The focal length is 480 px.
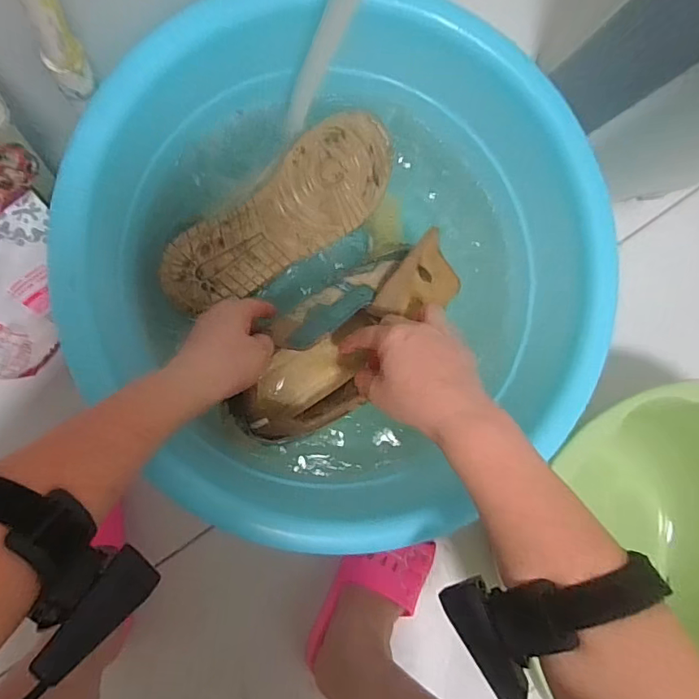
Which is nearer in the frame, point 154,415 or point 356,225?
point 154,415

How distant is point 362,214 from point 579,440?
0.440 meters

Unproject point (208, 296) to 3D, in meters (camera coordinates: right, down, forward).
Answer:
(-0.132, -0.049, 0.430)

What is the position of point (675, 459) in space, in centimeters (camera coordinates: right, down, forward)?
(38.3, 13.2, 61.5)

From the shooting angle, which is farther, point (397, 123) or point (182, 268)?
point (397, 123)

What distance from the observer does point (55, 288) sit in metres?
0.334

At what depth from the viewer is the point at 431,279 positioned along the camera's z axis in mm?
490

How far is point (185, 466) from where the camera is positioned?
36.9 cm

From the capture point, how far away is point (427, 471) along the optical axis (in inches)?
17.47

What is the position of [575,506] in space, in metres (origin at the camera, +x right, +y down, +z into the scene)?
(0.135, 0.096, 0.306)

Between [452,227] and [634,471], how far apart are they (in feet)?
1.292

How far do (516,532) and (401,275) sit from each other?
251mm

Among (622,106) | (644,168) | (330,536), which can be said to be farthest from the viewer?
(644,168)

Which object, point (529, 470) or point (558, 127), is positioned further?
point (558, 127)

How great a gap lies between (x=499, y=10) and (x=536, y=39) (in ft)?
0.182

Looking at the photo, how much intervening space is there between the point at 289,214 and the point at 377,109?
0.480 ft

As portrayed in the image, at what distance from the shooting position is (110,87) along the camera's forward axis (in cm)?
33.9

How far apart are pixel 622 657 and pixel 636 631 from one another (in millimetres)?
15

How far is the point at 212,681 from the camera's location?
1.746ft

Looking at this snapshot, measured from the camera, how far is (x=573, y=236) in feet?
1.471

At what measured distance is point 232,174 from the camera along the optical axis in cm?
45.9

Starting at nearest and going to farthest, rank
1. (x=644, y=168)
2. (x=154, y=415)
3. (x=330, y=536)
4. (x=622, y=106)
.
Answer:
(x=154, y=415) → (x=330, y=536) → (x=622, y=106) → (x=644, y=168)

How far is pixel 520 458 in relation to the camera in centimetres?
31.8
